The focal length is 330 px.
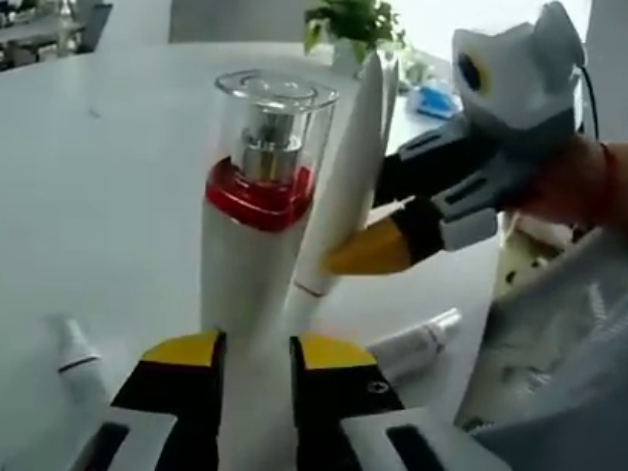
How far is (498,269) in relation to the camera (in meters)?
0.337

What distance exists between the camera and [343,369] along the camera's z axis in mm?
89

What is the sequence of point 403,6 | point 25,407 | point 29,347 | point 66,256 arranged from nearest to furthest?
point 25,407
point 29,347
point 66,256
point 403,6

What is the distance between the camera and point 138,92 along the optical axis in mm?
515

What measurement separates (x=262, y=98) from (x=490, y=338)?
0.274 m

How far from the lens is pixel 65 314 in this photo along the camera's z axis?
0.555ft

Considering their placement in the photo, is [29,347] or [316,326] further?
[316,326]

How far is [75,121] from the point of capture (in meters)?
0.372

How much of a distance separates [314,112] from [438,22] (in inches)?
98.76

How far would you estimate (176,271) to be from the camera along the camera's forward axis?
23.2 centimetres

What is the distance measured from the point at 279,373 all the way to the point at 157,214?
180 mm

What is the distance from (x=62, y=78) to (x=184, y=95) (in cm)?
34.6

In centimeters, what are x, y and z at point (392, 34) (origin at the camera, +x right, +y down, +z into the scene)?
(31.9, -71.4, 100.2)

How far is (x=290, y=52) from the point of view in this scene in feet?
4.049

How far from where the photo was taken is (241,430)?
158 millimetres

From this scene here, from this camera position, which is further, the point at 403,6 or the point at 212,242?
the point at 403,6

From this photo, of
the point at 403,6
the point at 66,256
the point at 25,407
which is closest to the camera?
the point at 25,407

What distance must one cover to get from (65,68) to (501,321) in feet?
3.389

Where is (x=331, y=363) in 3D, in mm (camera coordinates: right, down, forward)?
(6, 38, 92)

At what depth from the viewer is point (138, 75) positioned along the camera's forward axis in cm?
60.3

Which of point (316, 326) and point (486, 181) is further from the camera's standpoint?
point (316, 326)

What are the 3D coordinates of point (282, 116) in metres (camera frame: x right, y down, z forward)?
(-0.010, -0.040, 0.104)

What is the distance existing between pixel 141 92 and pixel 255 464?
0.627 metres
